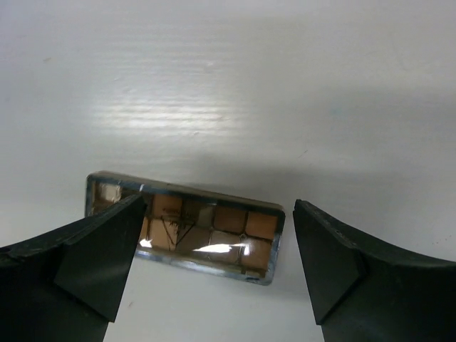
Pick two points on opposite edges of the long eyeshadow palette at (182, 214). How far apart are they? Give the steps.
Physical size ≈ 5.7 cm
Opposite edges: (172, 265), (188, 186)
Apparent size = sqrt((188 - 172)^2 + (265 - 186)^2) = 81 px
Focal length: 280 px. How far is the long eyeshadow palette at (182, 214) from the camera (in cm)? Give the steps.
Distance from the camera = focal length * physical size / apparent size = 280 * 5.7 / 81 = 19.7 cm
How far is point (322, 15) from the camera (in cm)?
15.7
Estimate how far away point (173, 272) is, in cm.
19.7
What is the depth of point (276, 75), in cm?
16.6
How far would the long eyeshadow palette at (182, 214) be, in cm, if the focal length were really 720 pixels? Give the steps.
Distance from the camera = focal length * physical size / apparent size = 720 * 5.7 / 81 = 50.7 cm
